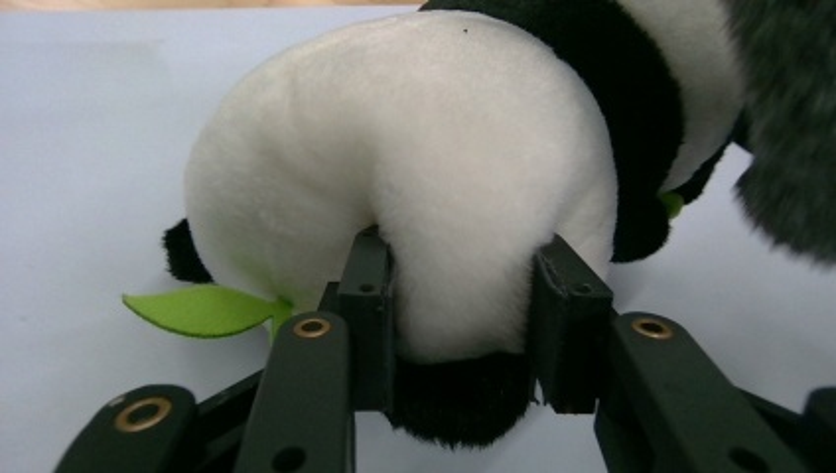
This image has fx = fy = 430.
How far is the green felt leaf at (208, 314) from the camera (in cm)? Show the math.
Physical size ≈ 1.5 cm
Edge pixels: (208, 284), (208, 337)
Size in pixels = 337 - 284 = 53 px
Depth = focal length * physical size / size in pixels = 430 * 1.5 / 53 = 12.2 cm
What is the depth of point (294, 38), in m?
0.306
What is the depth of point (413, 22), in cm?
9.5
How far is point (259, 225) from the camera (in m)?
0.109
